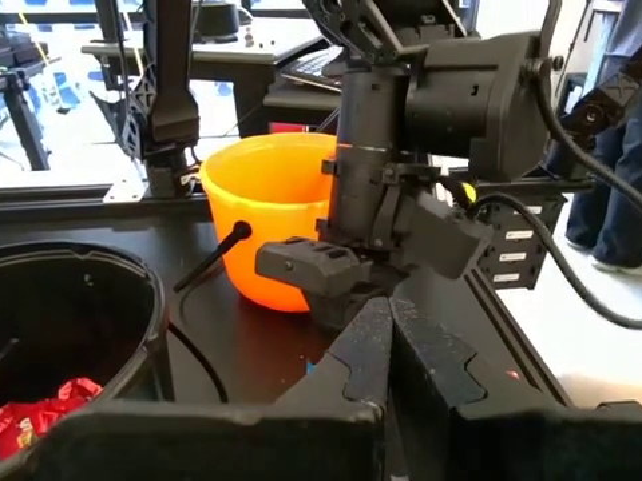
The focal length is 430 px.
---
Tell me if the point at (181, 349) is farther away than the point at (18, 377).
Yep.

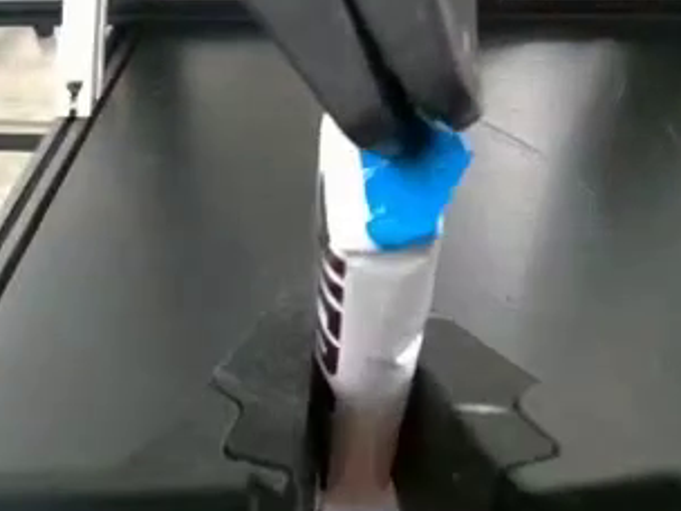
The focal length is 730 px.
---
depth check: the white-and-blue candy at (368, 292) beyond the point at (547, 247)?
Nope.

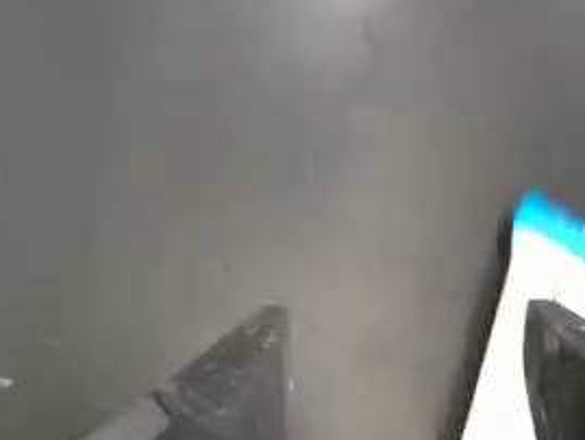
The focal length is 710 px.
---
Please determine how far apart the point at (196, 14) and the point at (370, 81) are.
0.053 metres.

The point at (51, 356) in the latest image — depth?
0.164 metres.

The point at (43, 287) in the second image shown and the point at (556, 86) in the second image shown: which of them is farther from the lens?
The point at (556, 86) in the second image shown.

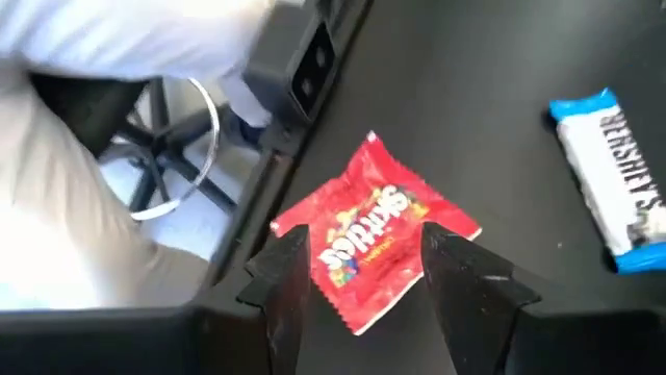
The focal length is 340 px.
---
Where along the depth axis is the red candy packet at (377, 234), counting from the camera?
0.174 metres.

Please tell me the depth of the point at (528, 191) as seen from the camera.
0.180 metres.

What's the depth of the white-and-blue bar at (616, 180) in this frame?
0.171 metres.

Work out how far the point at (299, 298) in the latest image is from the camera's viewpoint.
0.087 metres.

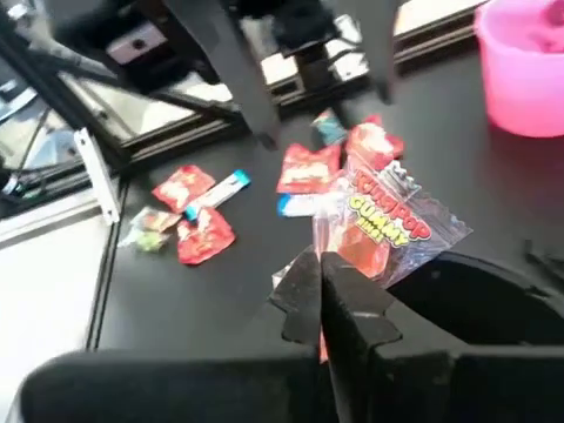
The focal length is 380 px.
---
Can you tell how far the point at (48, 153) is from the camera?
2.282 metres.

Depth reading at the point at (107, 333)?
0.467 metres.

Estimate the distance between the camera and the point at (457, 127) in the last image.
0.474 metres.

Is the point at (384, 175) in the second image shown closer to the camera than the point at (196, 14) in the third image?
Yep.

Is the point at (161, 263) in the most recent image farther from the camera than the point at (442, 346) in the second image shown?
Yep.

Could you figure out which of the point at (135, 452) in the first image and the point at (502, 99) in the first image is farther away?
The point at (502, 99) in the first image.

